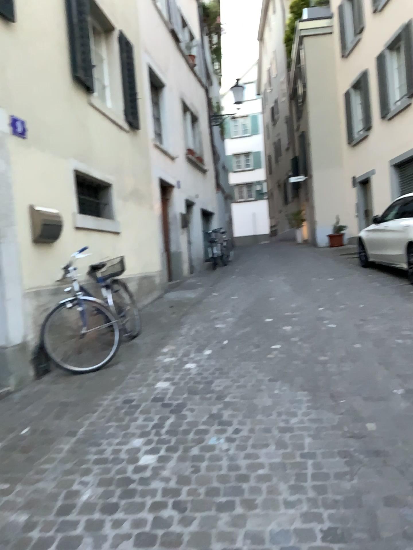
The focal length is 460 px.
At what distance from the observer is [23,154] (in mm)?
3953

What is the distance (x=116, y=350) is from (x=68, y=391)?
3.03 ft

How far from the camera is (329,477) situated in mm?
2215

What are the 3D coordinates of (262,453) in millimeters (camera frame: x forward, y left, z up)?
(2467, -304, -987)

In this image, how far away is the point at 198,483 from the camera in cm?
224

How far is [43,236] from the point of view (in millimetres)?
4082

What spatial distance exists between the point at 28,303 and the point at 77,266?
66 centimetres

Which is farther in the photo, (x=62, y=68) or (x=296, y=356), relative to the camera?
(x=62, y=68)

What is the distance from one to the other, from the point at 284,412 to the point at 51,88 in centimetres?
366

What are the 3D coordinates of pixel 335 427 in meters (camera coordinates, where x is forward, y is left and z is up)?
(2.69, -0.76, -0.93)

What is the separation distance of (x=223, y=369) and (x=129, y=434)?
119 centimetres

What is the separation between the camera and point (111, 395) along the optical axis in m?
3.43

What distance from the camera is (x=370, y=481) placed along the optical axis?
217cm

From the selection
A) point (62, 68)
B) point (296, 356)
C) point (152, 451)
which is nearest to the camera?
point (152, 451)

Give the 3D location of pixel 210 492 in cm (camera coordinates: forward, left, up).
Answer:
(216, -2, -105)

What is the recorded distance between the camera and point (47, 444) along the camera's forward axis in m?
2.76

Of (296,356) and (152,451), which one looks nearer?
(152,451)

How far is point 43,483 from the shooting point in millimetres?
2357

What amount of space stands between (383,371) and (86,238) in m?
3.20

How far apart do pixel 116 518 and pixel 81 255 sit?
2.91 metres

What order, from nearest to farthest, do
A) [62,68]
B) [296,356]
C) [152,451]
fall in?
[152,451] → [296,356] → [62,68]

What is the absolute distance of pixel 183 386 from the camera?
3504 mm
